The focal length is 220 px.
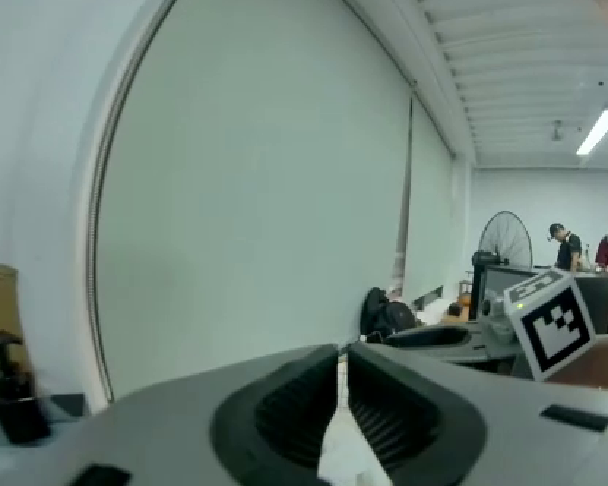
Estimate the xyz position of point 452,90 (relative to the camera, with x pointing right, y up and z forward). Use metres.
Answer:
(1.496, 1.626, 1.681)

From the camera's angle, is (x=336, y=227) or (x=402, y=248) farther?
(x=402, y=248)

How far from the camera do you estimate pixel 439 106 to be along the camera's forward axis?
1764 millimetres

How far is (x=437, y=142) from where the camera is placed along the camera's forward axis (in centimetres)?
208.7

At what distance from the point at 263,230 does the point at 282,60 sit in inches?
25.99

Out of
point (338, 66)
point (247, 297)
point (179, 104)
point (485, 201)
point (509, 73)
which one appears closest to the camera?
point (179, 104)

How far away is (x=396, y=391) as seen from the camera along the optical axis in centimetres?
6.7

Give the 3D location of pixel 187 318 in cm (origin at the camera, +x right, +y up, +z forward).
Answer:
(-32.9, -20.9, 58.2)

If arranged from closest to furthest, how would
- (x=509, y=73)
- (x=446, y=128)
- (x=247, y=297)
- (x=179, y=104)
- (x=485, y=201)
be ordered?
(x=179, y=104), (x=247, y=297), (x=509, y=73), (x=446, y=128), (x=485, y=201)

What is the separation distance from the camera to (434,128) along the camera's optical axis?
6.560 feet

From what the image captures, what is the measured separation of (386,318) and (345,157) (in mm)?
988

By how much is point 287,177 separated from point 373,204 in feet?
2.114

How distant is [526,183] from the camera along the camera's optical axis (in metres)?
2.463

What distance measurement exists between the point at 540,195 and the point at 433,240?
8.248ft

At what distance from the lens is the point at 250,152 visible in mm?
687

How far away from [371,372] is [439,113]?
2.678 m

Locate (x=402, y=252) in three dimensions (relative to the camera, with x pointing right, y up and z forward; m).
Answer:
(0.783, -0.079, 1.633)

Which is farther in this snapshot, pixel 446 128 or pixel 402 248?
pixel 446 128

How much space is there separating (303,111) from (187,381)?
94.2cm

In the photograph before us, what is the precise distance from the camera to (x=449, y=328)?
20.6cm

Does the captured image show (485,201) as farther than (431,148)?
Yes

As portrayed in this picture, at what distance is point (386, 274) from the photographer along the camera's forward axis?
1.456 metres

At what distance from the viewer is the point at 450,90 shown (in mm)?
1666
